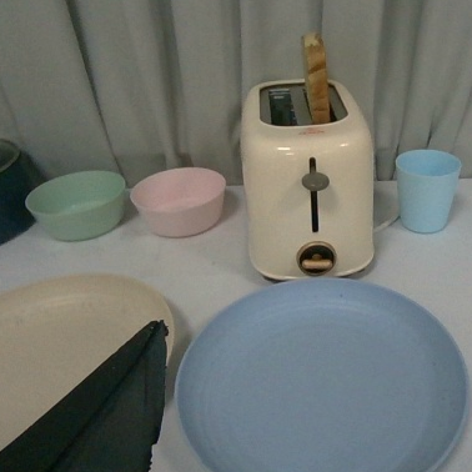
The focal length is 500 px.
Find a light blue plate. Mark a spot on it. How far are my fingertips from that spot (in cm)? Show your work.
Where the fingertips would meet: pixel (347, 323), depth ~ 10.0 cm
Light blue plate: pixel (321, 391), depth ~ 40.0 cm
Ahead = object depth - fingertip depth = 40.0 - 10.0 = 30.0 cm
Right of the fingertips ~ 0.2 cm
Down from the fingertips ~ 12.2 cm
Total distance = sqrt(ahead**2 + right**2 + down**2) = sqrt(30.0**2 + 0.2**2 + 12.2**2) = 32.4 cm
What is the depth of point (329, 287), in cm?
48.3
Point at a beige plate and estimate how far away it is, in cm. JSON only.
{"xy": [23, 370], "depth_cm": 42.6}
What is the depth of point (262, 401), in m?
0.393
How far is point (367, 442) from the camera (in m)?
0.360
